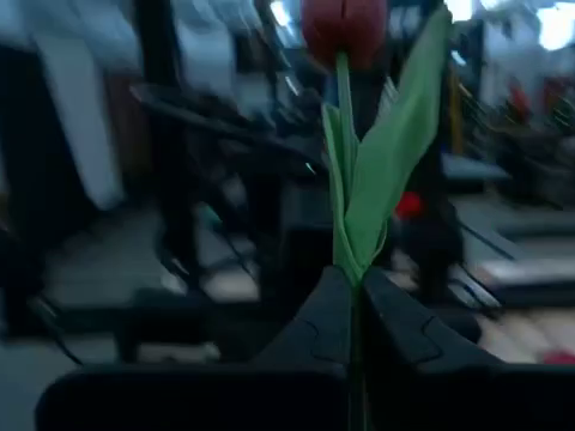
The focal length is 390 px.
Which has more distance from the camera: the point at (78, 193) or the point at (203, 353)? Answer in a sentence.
Comparing how far the point at (203, 353) and the point at (78, 193) are from the camera, the farther is the point at (78, 193).
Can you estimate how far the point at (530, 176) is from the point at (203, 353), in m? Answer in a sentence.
Between the point at (203, 353) and the point at (530, 176), the distance is 4.913 meters.
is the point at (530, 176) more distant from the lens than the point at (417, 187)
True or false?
true
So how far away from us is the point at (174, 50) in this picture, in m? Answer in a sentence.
The picture puts the point at (174, 50) at a depth of 0.473 meters.
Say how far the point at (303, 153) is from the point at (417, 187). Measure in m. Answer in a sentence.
The actual distance between the point at (303, 153) and the point at (417, 187) is close to 0.307 meters.
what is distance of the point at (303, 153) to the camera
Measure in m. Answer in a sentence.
The distance from the camera to the point at (303, 153) is 0.244 meters.
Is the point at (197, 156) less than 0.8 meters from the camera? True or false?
true
